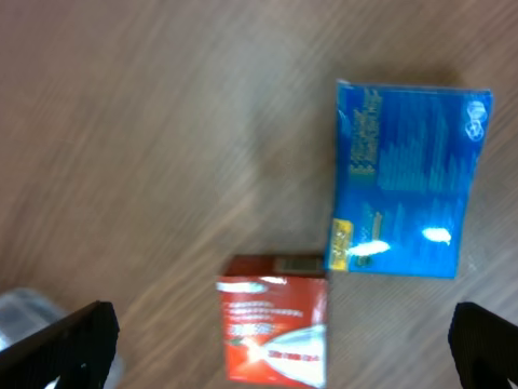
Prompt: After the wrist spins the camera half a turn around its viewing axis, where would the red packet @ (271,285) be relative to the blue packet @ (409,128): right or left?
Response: right

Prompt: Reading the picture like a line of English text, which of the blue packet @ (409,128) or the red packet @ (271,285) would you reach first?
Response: the red packet

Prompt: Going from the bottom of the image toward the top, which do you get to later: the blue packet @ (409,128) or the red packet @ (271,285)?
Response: the blue packet

